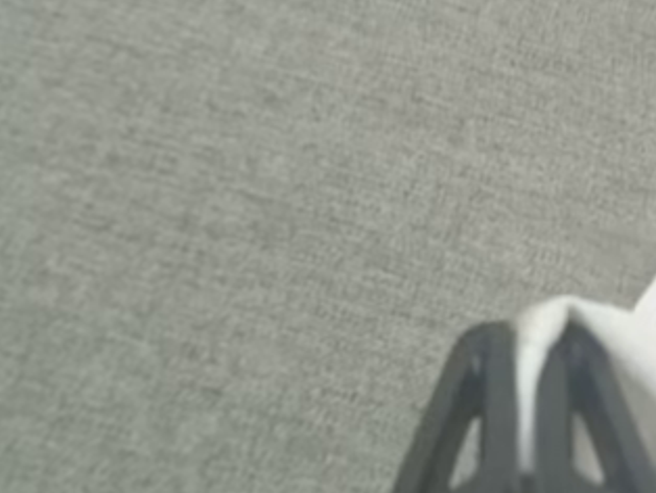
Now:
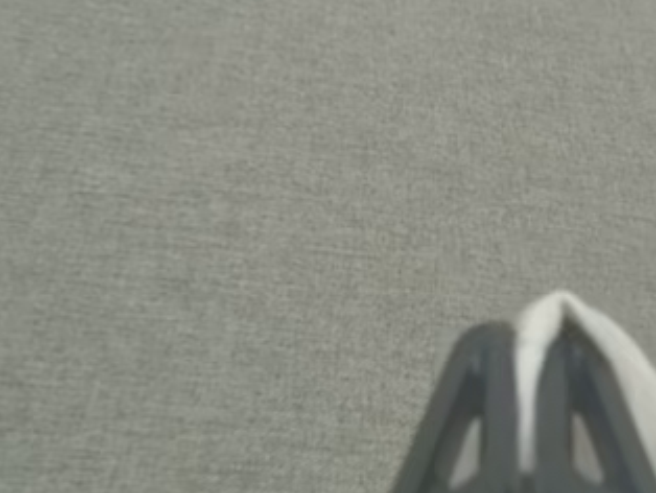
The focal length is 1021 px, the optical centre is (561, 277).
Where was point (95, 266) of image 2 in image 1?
out of view
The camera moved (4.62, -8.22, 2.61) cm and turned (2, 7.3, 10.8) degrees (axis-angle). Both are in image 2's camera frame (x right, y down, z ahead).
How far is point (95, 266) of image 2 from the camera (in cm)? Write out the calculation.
Match in image 1: out of view, so can't triangulate
Estimated depth ≈ 22.4 cm
